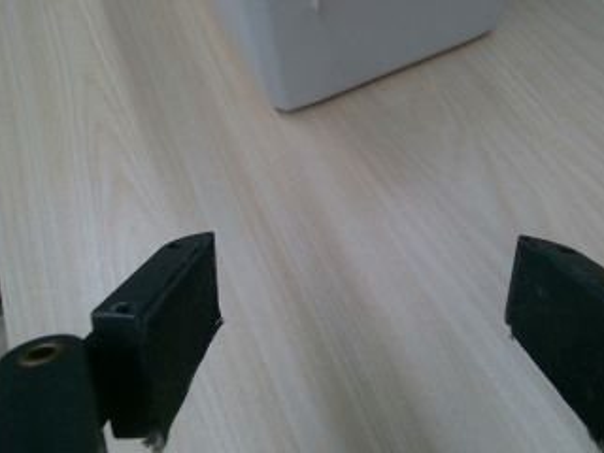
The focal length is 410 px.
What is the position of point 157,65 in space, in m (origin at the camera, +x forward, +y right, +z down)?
(0.274, -0.095, -0.107)

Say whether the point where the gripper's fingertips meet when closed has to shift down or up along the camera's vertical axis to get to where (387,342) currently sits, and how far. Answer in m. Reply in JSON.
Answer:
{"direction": "down", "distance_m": 0.046}

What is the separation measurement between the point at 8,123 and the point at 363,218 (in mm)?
231

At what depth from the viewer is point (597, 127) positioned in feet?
0.73

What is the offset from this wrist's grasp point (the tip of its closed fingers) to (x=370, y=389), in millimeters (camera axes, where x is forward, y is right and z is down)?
(64, 15, 64)

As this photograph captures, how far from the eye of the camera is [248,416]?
177 millimetres

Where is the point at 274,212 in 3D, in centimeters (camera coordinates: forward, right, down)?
(21.9, -1.4, -0.8)

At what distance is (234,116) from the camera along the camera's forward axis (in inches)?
9.82

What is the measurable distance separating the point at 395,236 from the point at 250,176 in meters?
0.09

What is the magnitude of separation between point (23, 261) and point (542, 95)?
0.999 ft

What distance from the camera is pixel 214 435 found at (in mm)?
176

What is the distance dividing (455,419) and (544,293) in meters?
0.11

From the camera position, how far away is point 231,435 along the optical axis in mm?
175

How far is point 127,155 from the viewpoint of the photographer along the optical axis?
246 millimetres

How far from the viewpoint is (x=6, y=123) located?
0.874 ft

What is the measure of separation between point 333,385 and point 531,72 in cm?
21.6

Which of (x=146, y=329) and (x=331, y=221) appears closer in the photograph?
(x=146, y=329)

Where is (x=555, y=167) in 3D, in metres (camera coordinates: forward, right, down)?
(0.213, 0.137, -0.032)

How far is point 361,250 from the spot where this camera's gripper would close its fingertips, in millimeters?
94

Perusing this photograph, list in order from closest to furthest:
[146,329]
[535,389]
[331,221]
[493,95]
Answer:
[146,329] < [535,389] < [331,221] < [493,95]

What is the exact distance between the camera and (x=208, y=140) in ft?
0.80

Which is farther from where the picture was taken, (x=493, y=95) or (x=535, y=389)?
(x=493, y=95)

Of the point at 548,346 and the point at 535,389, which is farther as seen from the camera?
the point at 535,389

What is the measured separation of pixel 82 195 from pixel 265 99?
0.391 ft

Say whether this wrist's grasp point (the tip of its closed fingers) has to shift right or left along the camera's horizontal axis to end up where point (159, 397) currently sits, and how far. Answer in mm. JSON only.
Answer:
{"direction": "left", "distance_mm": 39}

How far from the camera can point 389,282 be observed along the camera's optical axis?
0.20 meters

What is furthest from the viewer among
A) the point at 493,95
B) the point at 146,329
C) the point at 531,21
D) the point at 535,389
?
the point at 531,21
